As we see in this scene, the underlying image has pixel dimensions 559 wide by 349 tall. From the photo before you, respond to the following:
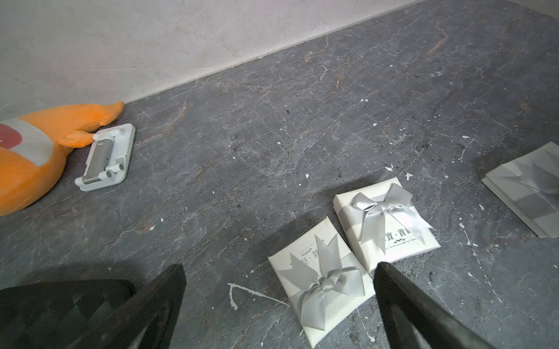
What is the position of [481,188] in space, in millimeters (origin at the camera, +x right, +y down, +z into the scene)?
(251, 26, 241)

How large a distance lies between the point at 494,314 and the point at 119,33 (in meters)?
0.611

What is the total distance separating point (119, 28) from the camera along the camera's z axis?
13.16 inches

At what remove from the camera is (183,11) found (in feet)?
1.155

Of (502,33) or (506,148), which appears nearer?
(506,148)

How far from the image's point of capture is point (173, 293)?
0.089m

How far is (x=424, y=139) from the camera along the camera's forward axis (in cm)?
28.5

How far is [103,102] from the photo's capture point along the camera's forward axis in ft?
1.312

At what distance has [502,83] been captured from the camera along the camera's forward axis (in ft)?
1.061

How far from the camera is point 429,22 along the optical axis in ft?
1.434

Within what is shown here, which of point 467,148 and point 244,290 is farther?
point 467,148

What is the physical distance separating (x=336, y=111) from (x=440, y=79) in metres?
0.195

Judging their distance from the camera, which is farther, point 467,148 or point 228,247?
point 467,148

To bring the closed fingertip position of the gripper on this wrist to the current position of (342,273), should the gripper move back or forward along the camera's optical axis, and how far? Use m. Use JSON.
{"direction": "forward", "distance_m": 0.080}

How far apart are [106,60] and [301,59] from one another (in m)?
0.369

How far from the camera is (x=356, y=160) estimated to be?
278mm

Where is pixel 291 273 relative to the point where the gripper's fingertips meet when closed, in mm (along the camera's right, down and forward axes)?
(12, 43, 86)

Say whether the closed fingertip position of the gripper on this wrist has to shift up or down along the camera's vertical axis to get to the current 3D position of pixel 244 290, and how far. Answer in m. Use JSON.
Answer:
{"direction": "down", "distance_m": 0.076}

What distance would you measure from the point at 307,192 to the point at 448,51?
39.7 centimetres

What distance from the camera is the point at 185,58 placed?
0.403 metres

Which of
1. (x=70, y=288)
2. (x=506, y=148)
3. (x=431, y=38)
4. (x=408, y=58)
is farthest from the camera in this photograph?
(x=431, y=38)

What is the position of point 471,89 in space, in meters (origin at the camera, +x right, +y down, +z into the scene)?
(0.319, -0.119, 0.324)

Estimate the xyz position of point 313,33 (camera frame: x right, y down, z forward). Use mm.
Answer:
(84, -304, 475)

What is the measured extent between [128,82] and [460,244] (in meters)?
0.583

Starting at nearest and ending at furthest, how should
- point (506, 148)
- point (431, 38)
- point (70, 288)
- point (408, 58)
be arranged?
point (70, 288)
point (506, 148)
point (408, 58)
point (431, 38)

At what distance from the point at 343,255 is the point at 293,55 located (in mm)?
389

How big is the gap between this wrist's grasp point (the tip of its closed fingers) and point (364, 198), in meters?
0.146
